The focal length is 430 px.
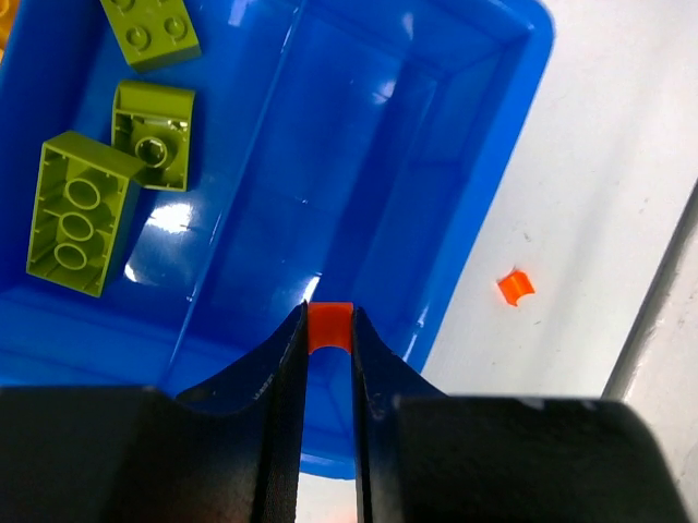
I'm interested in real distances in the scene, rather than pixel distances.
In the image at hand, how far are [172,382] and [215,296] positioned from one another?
6.3 cm

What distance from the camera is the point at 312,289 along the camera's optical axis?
0.238 meters

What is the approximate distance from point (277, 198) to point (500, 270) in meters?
0.145

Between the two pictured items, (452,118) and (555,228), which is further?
(555,228)

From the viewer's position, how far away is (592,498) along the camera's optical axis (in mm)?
30

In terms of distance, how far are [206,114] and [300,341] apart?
0.483ft

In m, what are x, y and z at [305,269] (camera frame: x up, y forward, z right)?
(-0.003, 0.235, -0.023)

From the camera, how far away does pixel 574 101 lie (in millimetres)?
259

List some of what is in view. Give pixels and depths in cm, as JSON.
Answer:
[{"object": "lime legos", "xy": [76, 213], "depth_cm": 17.2}, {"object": "tray", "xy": [458, 196], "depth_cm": 16.9}]

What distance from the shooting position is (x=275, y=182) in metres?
0.223

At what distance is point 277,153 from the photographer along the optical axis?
220 mm

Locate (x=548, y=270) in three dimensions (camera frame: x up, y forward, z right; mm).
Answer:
(-4, 276, 130)

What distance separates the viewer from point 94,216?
17.5 centimetres

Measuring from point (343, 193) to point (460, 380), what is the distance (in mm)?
144

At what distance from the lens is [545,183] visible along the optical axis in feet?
0.867

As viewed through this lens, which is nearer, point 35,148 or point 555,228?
point 35,148

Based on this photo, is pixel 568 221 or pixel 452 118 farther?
pixel 568 221

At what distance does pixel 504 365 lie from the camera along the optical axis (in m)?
0.281
